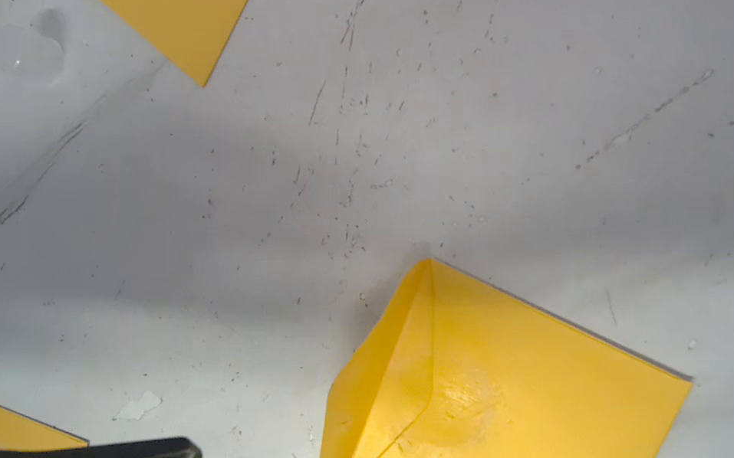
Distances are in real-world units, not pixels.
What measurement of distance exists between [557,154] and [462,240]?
0.050m

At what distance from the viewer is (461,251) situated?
0.223m

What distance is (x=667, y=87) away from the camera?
195mm

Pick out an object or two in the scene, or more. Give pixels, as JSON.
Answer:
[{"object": "small clear cap", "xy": [27, 52]}]

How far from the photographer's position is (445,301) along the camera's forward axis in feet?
0.736

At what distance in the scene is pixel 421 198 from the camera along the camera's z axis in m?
0.231

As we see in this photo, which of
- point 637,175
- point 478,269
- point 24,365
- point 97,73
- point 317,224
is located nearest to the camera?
point 637,175

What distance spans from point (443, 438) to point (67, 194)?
26.0 cm

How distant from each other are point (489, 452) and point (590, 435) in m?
0.042

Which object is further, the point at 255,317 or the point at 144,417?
the point at 144,417

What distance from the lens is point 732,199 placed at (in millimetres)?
184

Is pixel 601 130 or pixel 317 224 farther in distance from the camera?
pixel 317 224

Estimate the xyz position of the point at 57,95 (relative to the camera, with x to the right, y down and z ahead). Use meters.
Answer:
(-0.187, -0.074, 0.328)

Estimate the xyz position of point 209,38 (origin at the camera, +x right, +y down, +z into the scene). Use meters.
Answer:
(-0.082, -0.091, 0.282)

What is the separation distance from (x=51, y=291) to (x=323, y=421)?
19.9 centimetres

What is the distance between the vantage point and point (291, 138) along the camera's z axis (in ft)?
0.852

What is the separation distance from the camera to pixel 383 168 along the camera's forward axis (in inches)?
9.43

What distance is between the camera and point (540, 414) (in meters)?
0.206
